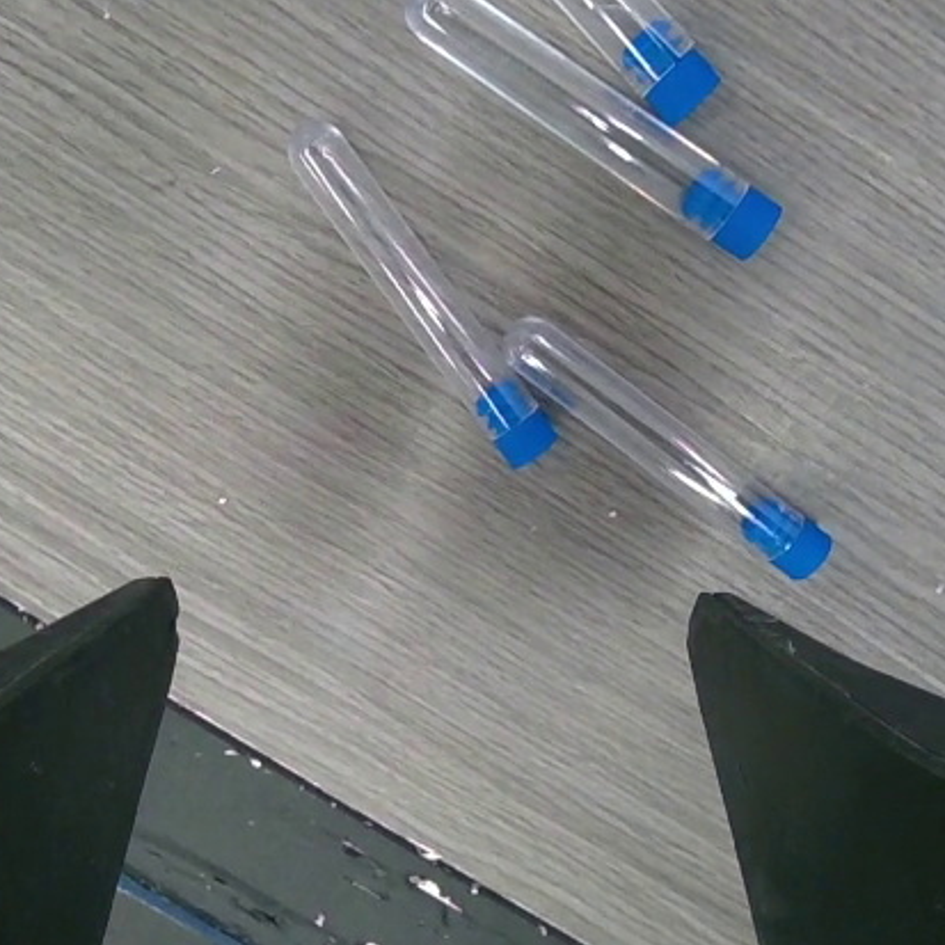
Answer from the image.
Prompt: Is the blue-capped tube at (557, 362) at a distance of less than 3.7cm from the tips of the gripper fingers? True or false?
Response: false

